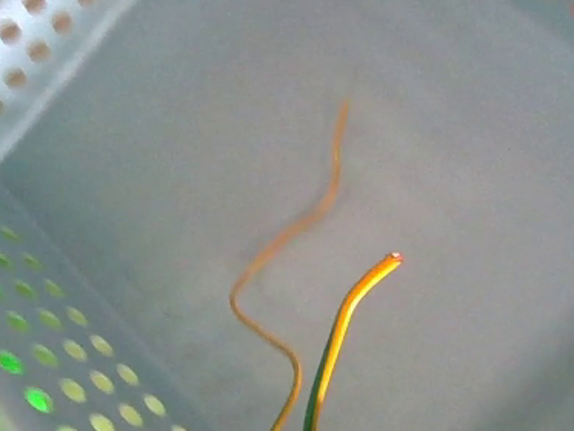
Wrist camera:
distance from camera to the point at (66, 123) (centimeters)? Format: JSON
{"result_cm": 26.0}

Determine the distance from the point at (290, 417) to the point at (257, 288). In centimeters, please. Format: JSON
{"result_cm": 4.9}

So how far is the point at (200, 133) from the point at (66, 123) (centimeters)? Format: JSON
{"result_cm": 6.2}

